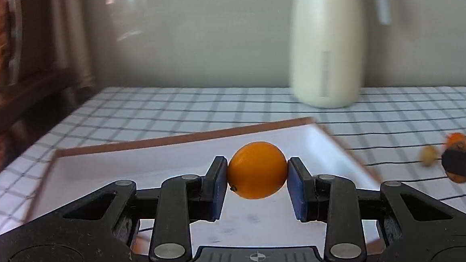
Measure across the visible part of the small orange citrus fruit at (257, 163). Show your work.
Actual size ≈ 2.8 cm
Endpoints: (257, 142), (257, 198)
Size in the image = 198 - 142 = 56 px
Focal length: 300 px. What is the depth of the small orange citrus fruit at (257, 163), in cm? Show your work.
Depth = focal length × actual size / size in the image = 300 × 2.8 / 56 = 15.0 cm
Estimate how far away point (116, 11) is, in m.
0.641
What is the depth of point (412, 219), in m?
0.070
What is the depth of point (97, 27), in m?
0.657
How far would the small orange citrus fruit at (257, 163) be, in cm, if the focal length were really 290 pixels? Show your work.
Depth = focal length × actual size / size in the image = 290 × 2.8 / 56 = 14.5 cm
